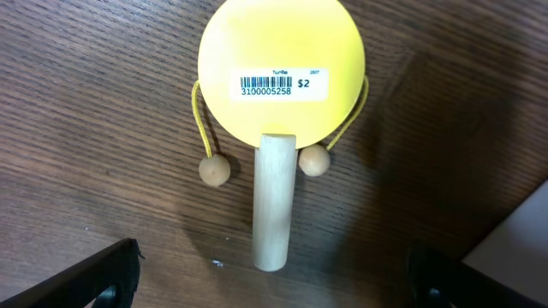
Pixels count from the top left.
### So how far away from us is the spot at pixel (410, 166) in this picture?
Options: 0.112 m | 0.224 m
0.112 m

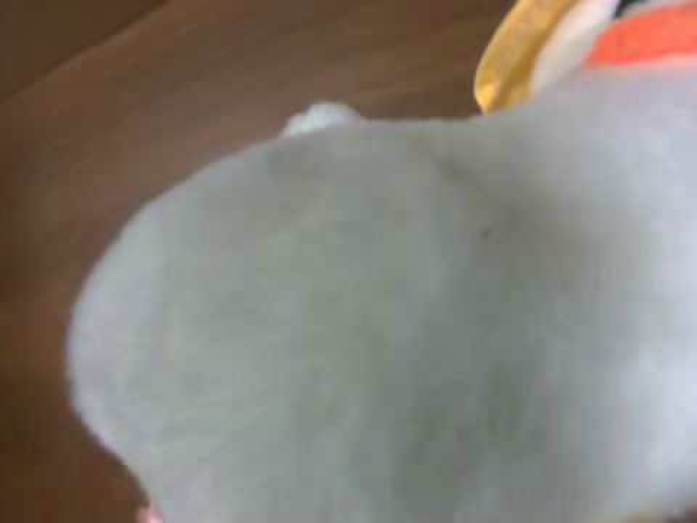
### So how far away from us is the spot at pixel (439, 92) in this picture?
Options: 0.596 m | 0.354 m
0.354 m

